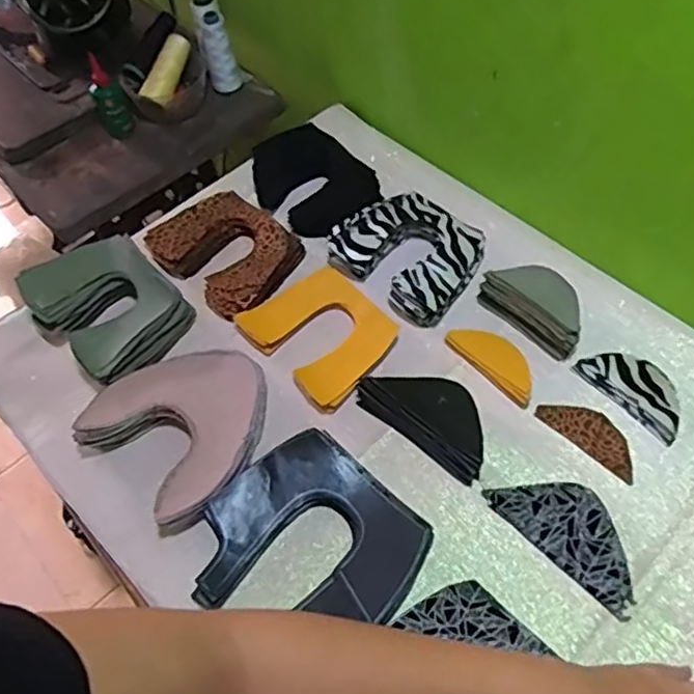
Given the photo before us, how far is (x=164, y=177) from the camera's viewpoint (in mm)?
983

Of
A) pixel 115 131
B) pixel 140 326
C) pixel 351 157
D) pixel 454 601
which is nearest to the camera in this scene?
pixel 454 601

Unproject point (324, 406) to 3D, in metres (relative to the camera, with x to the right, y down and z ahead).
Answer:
(-0.023, 0.061, 0.684)

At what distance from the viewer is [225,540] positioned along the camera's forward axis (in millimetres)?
608

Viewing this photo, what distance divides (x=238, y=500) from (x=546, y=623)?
11.56 inches

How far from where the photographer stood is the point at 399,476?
656 millimetres

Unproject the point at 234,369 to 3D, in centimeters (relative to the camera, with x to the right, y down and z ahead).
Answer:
(-11.4, 2.3, 67.9)

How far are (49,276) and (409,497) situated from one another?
46.3 centimetres

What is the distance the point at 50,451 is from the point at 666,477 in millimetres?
626

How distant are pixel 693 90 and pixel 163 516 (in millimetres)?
602

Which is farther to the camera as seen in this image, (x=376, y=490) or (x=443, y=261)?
(x=443, y=261)

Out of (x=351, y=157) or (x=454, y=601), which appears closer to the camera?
(x=454, y=601)

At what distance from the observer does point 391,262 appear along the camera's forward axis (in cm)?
82.1

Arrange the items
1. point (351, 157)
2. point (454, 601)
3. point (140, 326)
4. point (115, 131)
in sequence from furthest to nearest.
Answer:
point (115, 131) > point (351, 157) > point (140, 326) > point (454, 601)

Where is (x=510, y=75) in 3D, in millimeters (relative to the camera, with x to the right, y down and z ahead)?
(175, -290, 714)

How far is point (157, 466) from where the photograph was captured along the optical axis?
0.710m

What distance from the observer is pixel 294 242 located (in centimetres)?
82.1

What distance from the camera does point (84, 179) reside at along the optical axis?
3.198ft

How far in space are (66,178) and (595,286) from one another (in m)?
0.740

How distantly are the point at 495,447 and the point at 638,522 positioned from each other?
14.5 centimetres

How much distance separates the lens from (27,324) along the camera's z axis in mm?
793

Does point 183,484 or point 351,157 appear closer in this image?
point 183,484

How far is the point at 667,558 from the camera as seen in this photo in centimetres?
59.9
